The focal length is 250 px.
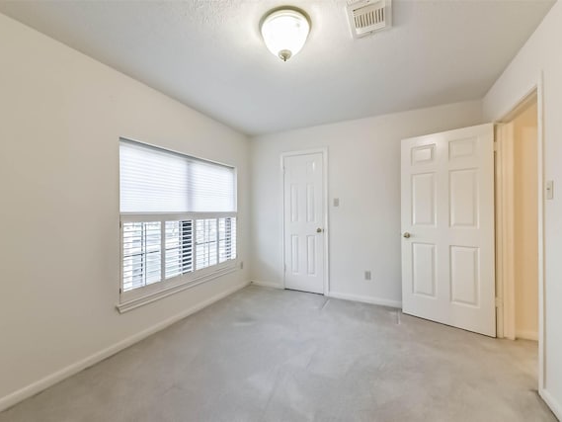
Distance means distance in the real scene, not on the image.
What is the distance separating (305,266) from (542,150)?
105 inches

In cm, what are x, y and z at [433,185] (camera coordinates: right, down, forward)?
(162, -27, 268)

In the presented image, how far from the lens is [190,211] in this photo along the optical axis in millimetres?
2942

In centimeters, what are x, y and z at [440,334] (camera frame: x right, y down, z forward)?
(151, 117, 239)

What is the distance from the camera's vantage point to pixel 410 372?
6.00 feet

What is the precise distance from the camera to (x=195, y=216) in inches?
115

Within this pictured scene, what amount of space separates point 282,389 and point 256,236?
2510 mm

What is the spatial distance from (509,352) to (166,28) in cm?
360

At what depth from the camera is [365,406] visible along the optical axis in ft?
4.94

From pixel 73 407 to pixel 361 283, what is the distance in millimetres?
2949

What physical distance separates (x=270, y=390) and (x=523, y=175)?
2871mm

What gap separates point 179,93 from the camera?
98.3 inches

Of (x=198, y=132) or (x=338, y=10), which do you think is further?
(x=198, y=132)

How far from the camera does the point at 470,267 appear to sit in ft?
8.17

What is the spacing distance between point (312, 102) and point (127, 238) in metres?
2.32

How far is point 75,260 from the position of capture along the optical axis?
5.97 ft

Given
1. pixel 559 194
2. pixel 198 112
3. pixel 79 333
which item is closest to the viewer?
pixel 559 194

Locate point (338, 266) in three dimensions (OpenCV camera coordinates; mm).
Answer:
(779, 759, 3411)

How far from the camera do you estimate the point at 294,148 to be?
12.1 ft

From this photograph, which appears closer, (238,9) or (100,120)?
(238,9)

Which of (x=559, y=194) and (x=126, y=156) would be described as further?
(x=126, y=156)

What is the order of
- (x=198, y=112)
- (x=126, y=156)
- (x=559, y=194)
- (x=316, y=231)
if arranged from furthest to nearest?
(x=316, y=231)
(x=198, y=112)
(x=126, y=156)
(x=559, y=194)

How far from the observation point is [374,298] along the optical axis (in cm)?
319
